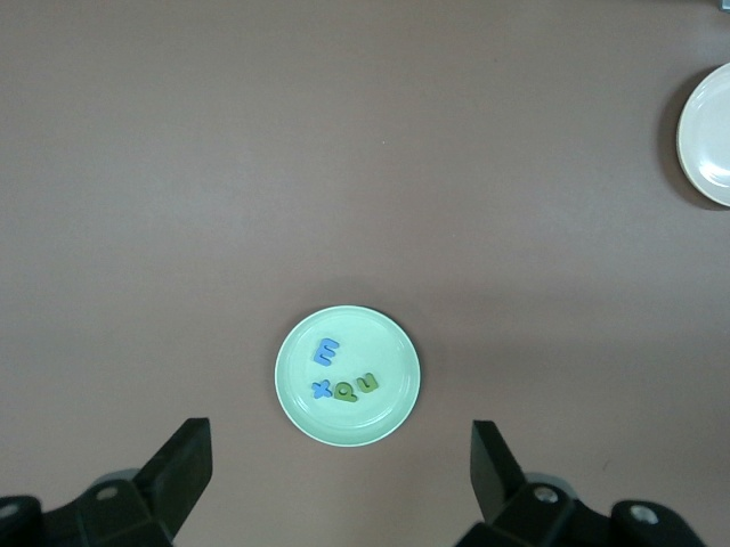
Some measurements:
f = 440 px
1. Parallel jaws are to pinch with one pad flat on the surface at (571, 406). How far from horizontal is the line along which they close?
90°.
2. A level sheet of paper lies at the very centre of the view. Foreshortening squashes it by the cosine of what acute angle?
4°.
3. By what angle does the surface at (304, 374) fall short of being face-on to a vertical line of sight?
4°.
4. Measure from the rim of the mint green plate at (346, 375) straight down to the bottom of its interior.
2.0 cm.
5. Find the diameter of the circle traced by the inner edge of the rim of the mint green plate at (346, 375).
18.8 cm.
